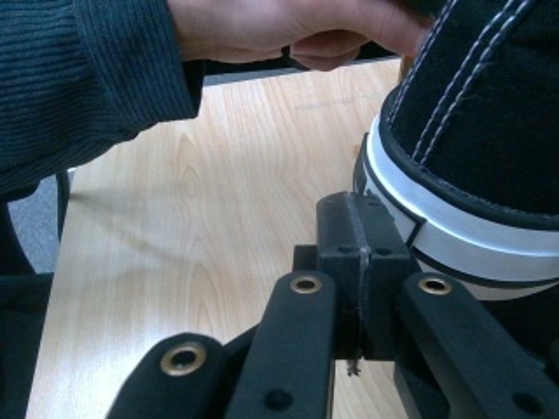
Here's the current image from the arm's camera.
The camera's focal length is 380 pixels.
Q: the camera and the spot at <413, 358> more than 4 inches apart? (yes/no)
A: no
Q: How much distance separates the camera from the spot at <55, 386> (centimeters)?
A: Close to 29.0 centimeters.
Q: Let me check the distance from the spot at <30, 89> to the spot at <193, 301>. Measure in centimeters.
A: The distance is about 19.6 centimeters.
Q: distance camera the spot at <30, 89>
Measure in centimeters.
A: I'd say 19.1 centimeters.
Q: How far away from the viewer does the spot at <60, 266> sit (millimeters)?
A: It's 356 millimeters away.
